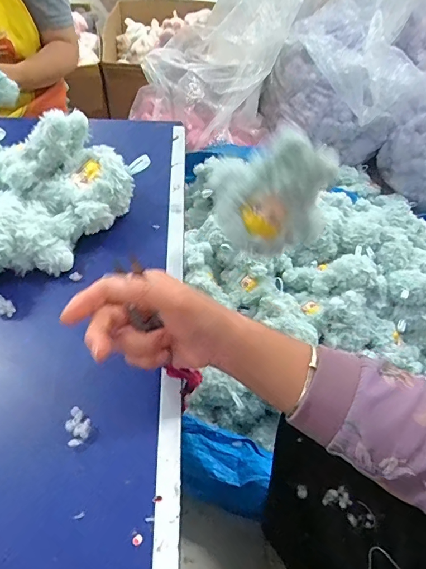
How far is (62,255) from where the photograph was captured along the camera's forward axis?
0.450m

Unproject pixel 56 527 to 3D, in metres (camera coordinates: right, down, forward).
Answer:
(-0.121, 0.188, 0.315)

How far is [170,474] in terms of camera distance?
1.117 feet

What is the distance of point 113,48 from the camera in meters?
1.528

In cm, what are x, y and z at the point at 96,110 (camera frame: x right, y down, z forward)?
(-39.1, -58.1, 136.6)

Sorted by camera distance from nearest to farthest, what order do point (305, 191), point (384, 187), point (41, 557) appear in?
point (41, 557), point (305, 191), point (384, 187)

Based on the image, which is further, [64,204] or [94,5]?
[94,5]

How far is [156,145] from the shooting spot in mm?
608

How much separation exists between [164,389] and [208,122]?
3.308ft

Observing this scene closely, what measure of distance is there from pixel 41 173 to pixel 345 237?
672mm

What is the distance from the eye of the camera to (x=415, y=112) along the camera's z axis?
1199 millimetres

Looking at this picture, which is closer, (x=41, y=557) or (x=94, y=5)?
(x=41, y=557)

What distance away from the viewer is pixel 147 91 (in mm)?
1210

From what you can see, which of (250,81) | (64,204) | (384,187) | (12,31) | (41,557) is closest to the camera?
(41,557)

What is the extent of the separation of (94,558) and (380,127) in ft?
4.139

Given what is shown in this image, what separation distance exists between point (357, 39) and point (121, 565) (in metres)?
1.263

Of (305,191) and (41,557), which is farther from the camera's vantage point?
(305,191)

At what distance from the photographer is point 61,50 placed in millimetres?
844

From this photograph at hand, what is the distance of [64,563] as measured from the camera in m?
0.301

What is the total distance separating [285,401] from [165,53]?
1.142 m

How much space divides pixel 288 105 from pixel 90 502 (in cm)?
122.0

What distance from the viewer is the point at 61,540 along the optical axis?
1.019 feet

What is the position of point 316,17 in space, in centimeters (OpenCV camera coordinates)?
(29.3, -75.2, 114.8)
